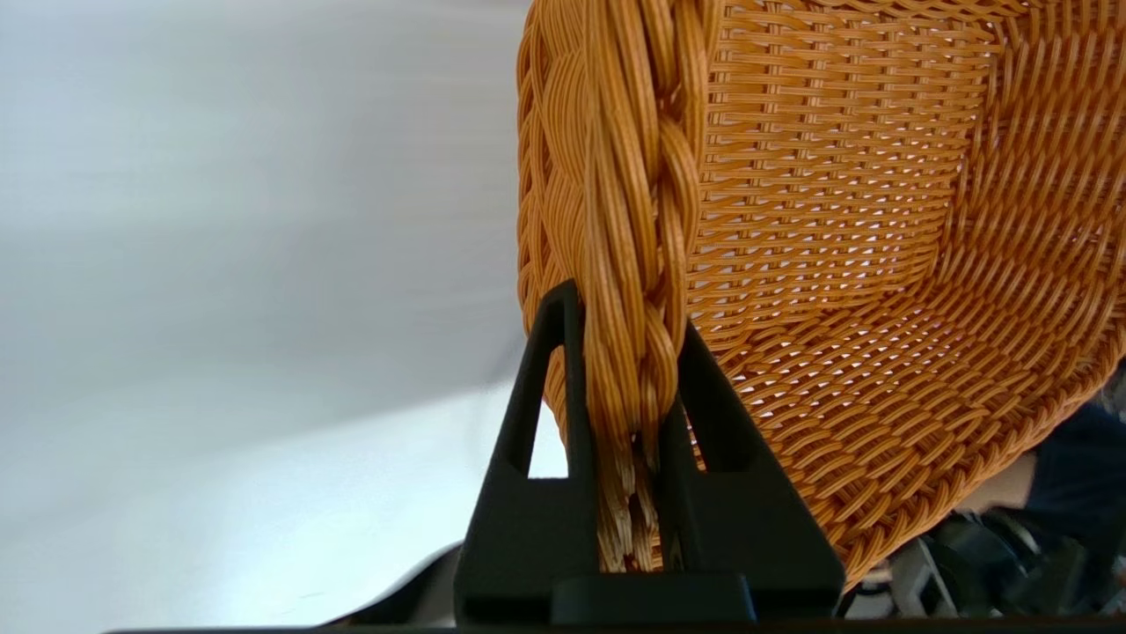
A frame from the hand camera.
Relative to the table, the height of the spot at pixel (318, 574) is 0 centimeters.
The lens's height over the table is 23 centimeters.
